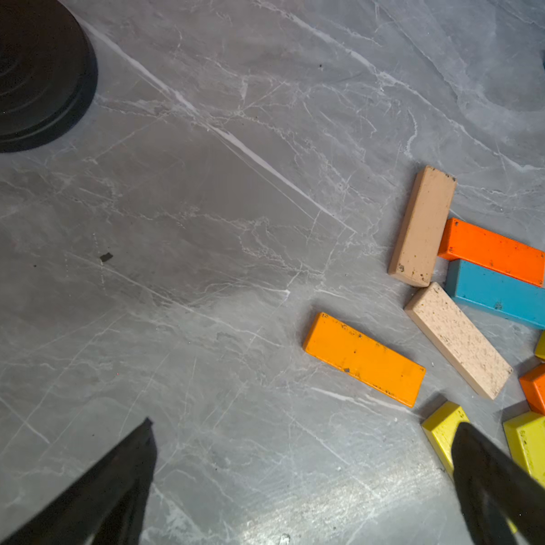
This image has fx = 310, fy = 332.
Prompt: How long is the orange-yellow block located at (335, 343), as best you can tell (centimeters)?
Response: 9 centimeters.

Prompt: Not the pixel distance, the real one: how far is the orange-yellow block located at (335, 343) from the blue block located at (478, 286) (centimeters)?
Response: 12 centimeters.

